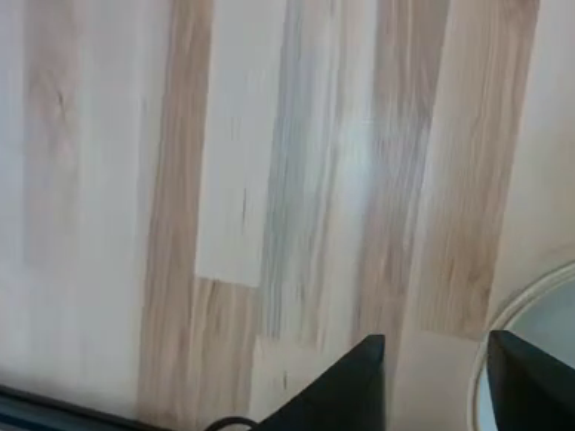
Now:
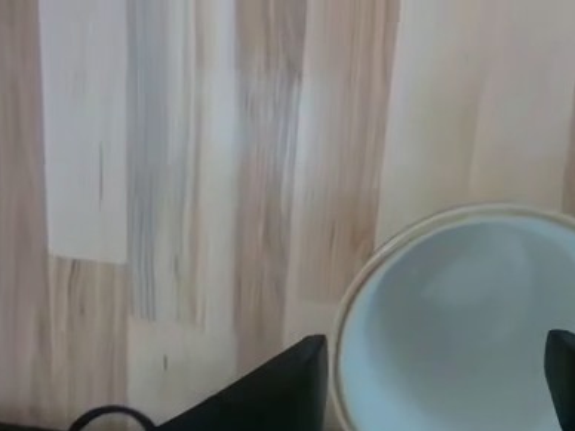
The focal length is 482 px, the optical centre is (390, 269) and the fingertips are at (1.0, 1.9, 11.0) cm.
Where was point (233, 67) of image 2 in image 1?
[368, 113]
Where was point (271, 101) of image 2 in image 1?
[402, 144]
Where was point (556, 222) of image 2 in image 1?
out of view
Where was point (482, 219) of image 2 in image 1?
out of view
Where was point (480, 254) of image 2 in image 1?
out of view
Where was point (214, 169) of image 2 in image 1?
[344, 205]
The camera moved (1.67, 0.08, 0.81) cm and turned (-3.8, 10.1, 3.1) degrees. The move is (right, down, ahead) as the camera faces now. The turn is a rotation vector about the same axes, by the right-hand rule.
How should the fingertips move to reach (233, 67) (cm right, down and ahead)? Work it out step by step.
In image 1: (368, 113)
Lens distortion: small
Corrected for the turn = (368, 113) rotated by (3.8, -10.1, -3.1) degrees = (270, 76)
Disparity in x = 270 - 233 = 37 px
Pixels from centre = 270 - 390 = -120 px
Depth = (focal length × move right - pixels from centre × move ahead) / disparity = (482 × 1.67 - (-120) × 0.81) / 37 = (804.94 - (-97.2)) / 37 = 902.14 / 37 = 24.4 cm
Right of the camera ≈ -8.0 cm
Down from the camera ≈ -10.4 cm
Offset = (right, down, depth) - fingertips = (-8.0, -10.4, 24.4) - (1.0, 1.9, 11.0) = (-9.0, -12.3, 13.4) cm
Between the fingers? no
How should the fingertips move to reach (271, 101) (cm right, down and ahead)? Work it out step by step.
In image 1: (402, 144)
Lens distortion: small
Corrected for the turn = (402, 144) rotated by (3.8, -10.1, -3.1) degrees = (308, 109)
Disparity in x = 308 - 271 = 37 px
Pixels from centre = 308 - 390 = -82 px
Depth = (focal length × move right - pixels from centre × move ahead) / disparity = (482 × 1.67 - (-82) × 0.81) / 37 = (804.94 - (-66.42)) / 37 = 871.36 / 37 = 23.6 cm
Right of the camera = (x - centre x) × depth / focal length = (271 - 390) × 23.6 / 482 = -5.8 cm
Down from the camera = (y - centre y) × depth / focal length = (101 - 269) × 23.6 / 482 = -8.2 cm
Offset = (right, down, depth) - fingertips = (-5.8, -8.2, 23.6) - (1.0, 1.9, 11.0) = (-6.8, -10.1, 12.6) cm
Between the fingers? no
